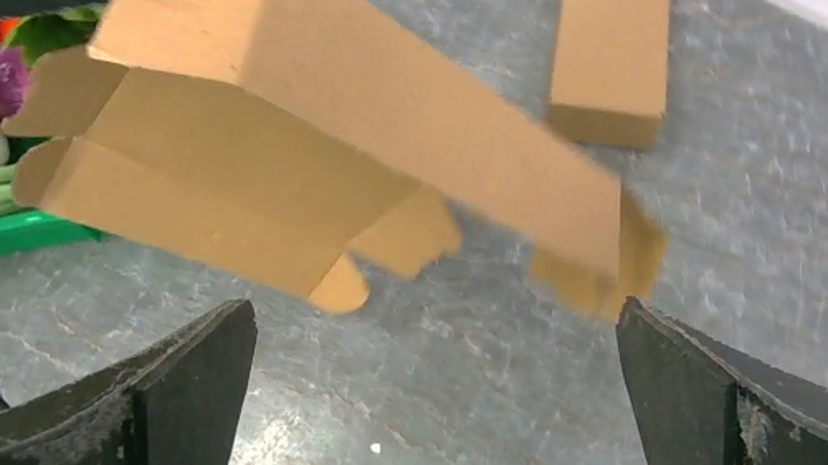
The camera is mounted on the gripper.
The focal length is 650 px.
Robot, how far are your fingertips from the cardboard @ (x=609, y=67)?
About 0.432 metres from the cardboard @ (x=609, y=67).
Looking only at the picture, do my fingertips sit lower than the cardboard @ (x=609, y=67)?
Yes.
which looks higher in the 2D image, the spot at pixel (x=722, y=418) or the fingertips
In the 2D image, the fingertips appear higher than the spot at pixel (x=722, y=418).
